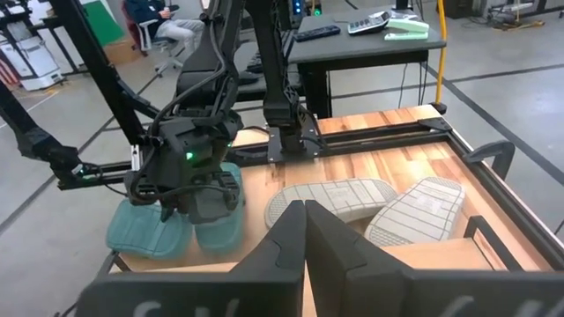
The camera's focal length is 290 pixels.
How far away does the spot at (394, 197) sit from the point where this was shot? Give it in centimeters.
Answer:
52.3 cm
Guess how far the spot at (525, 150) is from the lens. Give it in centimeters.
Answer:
187.0 cm
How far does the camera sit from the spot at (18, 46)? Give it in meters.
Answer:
4.254 m
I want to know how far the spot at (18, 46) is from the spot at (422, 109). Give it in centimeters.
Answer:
576.5 cm
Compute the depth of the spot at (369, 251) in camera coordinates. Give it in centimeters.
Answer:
6.7 cm
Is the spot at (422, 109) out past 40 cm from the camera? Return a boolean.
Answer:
true
